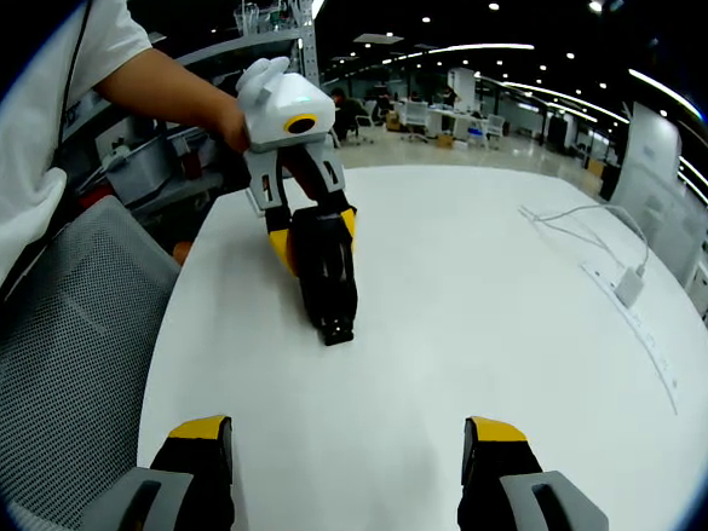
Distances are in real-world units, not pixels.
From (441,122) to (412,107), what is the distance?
520mm

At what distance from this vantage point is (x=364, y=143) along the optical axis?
3581 mm

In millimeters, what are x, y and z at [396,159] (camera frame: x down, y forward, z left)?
(-1285, 2868, -506)

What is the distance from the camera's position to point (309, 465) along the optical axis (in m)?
0.12

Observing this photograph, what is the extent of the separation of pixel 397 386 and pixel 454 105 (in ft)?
17.52

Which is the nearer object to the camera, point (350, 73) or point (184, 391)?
point (184, 391)

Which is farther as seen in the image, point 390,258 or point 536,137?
point 536,137

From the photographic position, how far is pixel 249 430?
0.14 meters

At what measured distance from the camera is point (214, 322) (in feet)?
0.70

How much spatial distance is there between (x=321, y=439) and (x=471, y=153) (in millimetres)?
4014

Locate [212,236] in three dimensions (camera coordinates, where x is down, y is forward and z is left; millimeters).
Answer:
(-50, 356, 219)

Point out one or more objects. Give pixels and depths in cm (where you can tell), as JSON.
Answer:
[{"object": "tape measure", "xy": [323, 277], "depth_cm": 20.3}, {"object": "white cable", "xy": [587, 207]}]

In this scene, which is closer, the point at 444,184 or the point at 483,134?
the point at 444,184

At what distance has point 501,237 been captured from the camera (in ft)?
0.99

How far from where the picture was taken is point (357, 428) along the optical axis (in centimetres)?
14.0

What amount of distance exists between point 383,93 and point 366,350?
18.202ft

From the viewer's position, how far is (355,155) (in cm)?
304.2

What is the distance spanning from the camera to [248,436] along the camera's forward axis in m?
0.13
